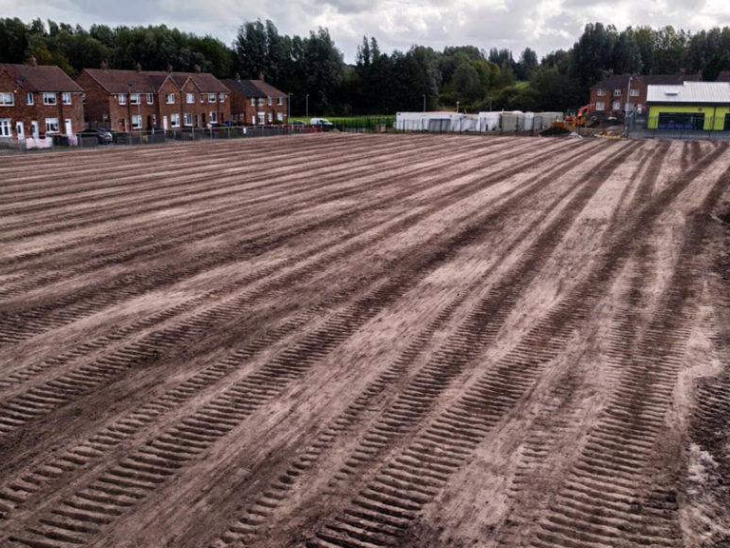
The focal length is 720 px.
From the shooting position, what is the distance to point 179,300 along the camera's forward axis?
1285 cm

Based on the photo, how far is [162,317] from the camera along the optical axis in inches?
468

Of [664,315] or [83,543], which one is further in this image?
[664,315]

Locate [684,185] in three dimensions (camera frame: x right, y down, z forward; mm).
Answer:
(12590, -3461, 28471)

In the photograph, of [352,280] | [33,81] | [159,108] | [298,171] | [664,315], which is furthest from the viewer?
[159,108]

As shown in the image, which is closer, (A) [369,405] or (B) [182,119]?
(A) [369,405]

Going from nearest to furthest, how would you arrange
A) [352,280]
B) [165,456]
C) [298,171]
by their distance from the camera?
1. [165,456]
2. [352,280]
3. [298,171]

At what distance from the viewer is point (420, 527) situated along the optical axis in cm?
632

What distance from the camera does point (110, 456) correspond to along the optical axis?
24.4 feet

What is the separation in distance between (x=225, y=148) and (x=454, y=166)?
17.7 m

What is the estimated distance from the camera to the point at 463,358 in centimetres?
1019

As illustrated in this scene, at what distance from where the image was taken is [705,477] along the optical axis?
709cm

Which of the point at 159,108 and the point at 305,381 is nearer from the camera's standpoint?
the point at 305,381

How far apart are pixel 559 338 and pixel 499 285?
306 centimetres

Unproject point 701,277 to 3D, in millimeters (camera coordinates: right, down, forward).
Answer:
(6785, 67, 14565)

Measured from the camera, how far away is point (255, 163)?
37610 millimetres

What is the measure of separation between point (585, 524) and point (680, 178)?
27807mm

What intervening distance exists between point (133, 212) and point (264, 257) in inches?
295

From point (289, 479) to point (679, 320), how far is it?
7.71 meters

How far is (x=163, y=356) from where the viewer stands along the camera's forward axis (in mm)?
10188

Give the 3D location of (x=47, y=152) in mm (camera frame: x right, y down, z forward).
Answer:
(-19489, -7428, 44230)

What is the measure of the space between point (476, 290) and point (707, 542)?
25.6 ft

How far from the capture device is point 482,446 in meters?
7.71
